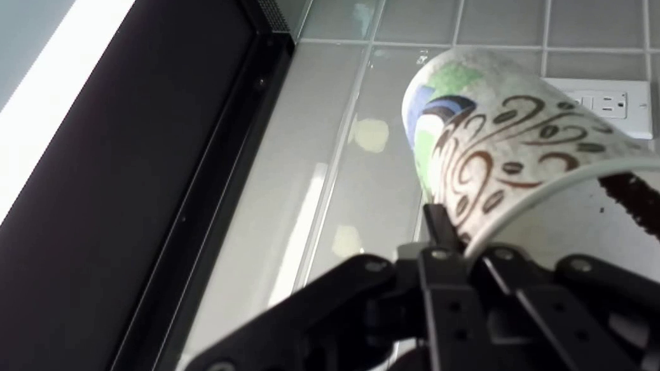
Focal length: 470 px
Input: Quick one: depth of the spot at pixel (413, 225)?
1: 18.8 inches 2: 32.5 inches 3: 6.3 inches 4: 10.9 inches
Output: 1: 18.8 inches
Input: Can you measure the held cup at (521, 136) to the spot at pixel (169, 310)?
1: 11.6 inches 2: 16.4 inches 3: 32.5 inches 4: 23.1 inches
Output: 2: 16.4 inches
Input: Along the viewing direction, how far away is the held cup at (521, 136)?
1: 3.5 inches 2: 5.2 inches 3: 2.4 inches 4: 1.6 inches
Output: 2: 5.2 inches
